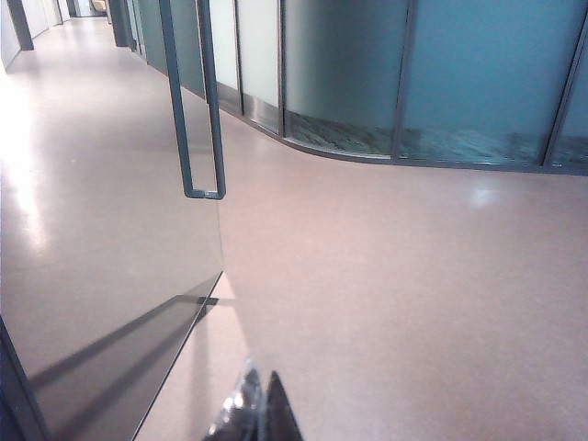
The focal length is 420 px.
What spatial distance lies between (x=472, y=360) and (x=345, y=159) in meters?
1.945

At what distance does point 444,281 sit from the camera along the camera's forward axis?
169.5 cm

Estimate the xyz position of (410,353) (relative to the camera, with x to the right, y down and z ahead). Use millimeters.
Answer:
(347, 422, 1339)

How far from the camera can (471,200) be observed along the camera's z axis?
2.388 metres

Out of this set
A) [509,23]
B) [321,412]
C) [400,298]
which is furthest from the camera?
[509,23]

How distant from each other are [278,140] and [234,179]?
0.806 metres

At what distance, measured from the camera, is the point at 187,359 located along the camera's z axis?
4.304 ft

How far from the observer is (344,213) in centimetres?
223.1

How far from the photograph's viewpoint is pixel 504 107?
2.663 meters

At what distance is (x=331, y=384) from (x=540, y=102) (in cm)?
231.5

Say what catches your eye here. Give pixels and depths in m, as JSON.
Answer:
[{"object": "pinkish floor", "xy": [386, 275], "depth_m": 1.738}]

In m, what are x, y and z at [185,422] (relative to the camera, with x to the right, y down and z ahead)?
(-0.311, 0.534, 1.116)

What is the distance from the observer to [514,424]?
109.4 centimetres

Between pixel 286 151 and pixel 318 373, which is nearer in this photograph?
pixel 318 373

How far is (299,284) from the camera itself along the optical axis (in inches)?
66.20

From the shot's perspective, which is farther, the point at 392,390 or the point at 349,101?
the point at 349,101

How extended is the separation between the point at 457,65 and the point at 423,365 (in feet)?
6.561

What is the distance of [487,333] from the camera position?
1420 mm
